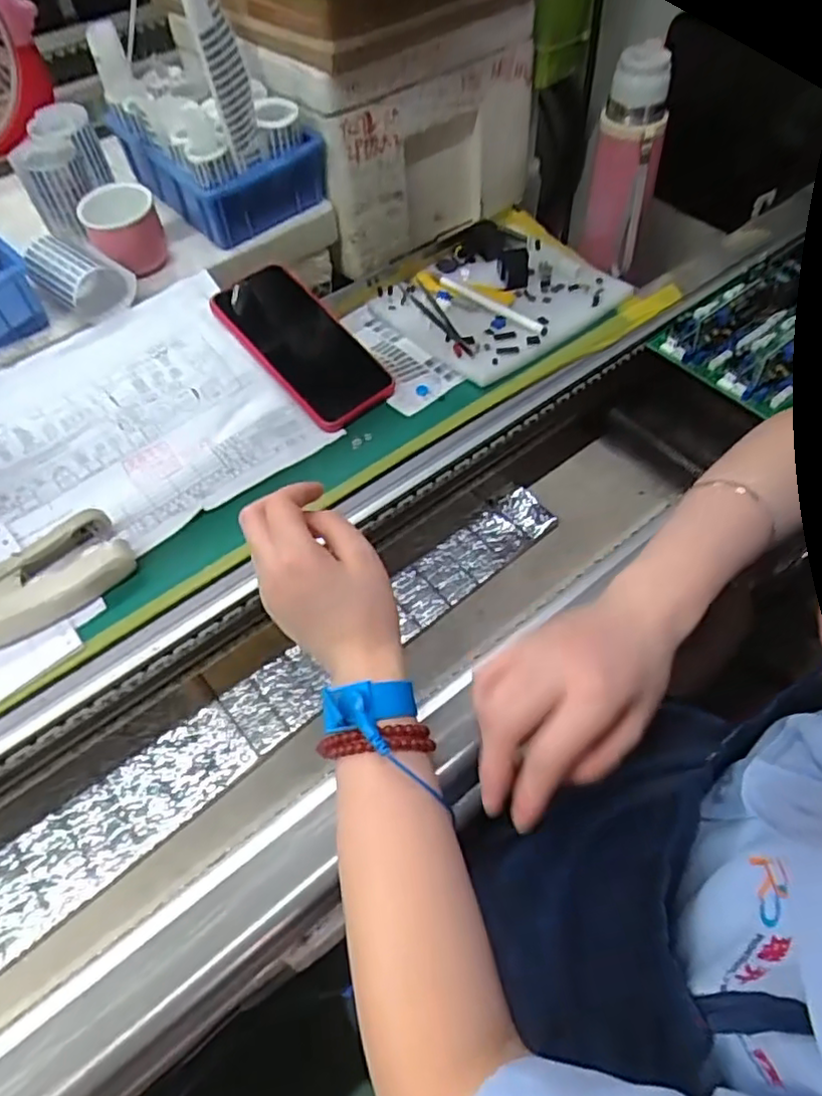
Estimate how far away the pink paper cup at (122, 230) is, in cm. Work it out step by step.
Edges: (109, 184), (140, 279)
Physical span ≈ 8.8 cm
Span in the image = √((140 − 109)² + (279 − 184)²) = 100 px
Focal length ≈ 660 px
Distance from the camera = focal length × physical span / span in the image = 660 × 8.8 / 100 = 58.1 cm
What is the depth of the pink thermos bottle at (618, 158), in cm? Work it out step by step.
Edges: (650, 39), (604, 271)
Physical span ≈ 24.5 cm
Span in the image = √((650 − 604)² + (271 − 39)²) = 237 px
Distance from the camera = focal length × physical span / span in the image = 660 × 24.5 / 237 = 68.2 cm
